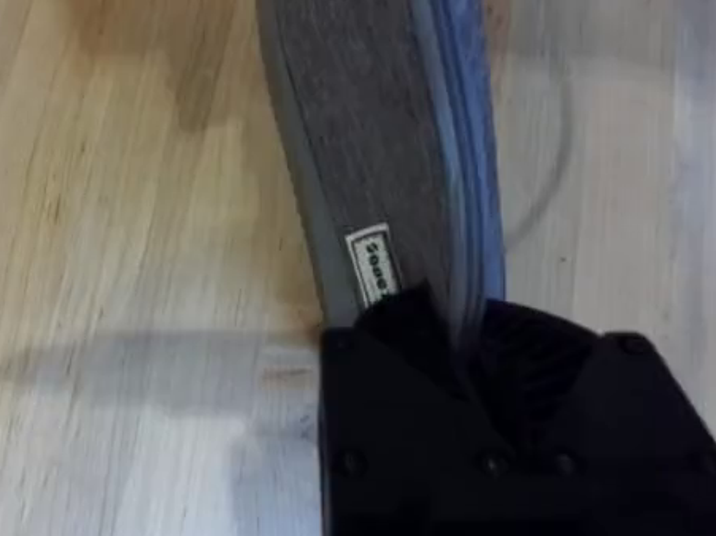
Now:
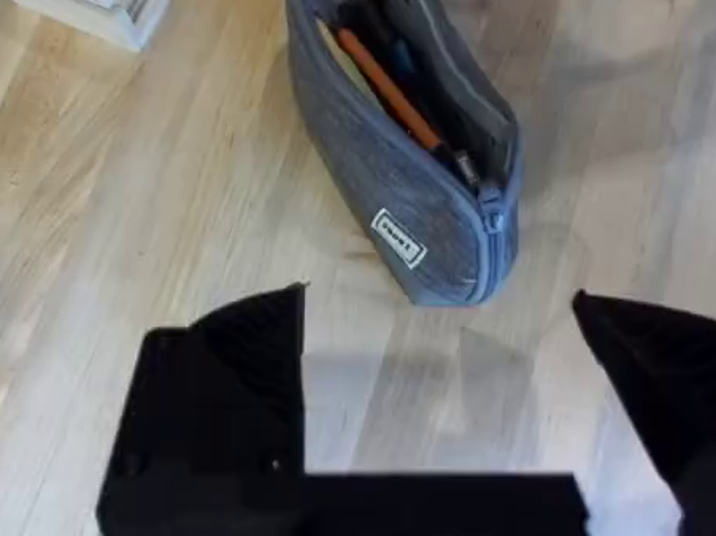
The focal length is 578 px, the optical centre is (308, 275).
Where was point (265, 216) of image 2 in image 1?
[128, 329]
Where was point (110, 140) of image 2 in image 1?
out of view
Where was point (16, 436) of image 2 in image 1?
out of view
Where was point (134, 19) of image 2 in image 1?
out of view
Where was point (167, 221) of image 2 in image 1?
out of view
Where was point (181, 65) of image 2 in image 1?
out of view
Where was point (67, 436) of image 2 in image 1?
out of view
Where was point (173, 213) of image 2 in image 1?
out of view
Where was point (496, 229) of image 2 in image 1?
hidden
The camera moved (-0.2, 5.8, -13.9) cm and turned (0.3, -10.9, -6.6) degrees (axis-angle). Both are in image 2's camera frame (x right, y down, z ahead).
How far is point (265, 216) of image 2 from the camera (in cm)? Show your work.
In image 1: (128, 329)
Lens distortion: small
Corrected for the turn = (128, 329) rotated by (-0.3, 10.9, 6.6) degrees = (238, 316)
Parallax in y = 316 - 216 = 100 px
Pixels from centre = 316 - 275 = 41 px
Depth = (focal length * move down - pixels from centre * move ahead) / parallax = (578 * 5.8 - 41 * (-13.9)) / 100 = (3352.4 - (-569.9)) / 100 = 3922.3 / 100 = 39.2 cm
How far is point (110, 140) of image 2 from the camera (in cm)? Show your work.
In image 1: out of view, so can't triangulate
Depth by eye ≈ 41.3 cm
